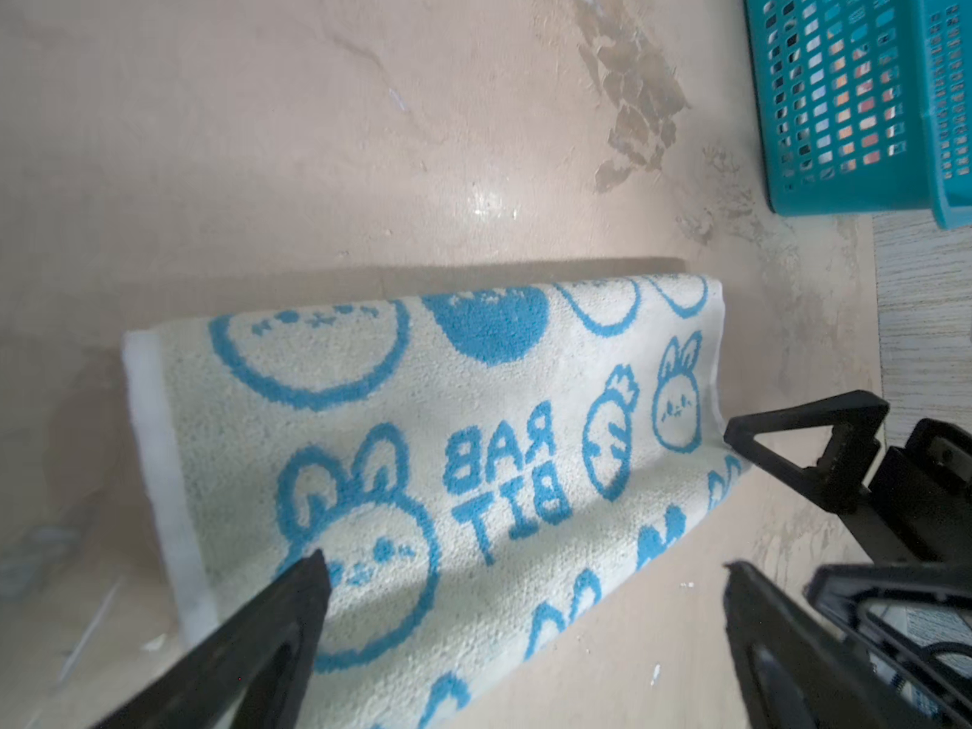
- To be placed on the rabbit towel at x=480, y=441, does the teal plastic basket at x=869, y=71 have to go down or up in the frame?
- down
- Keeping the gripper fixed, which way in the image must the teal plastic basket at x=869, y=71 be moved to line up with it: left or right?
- left
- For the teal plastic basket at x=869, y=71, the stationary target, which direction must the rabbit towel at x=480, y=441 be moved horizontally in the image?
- right
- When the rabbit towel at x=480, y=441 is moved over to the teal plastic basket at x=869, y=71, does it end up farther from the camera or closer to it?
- farther
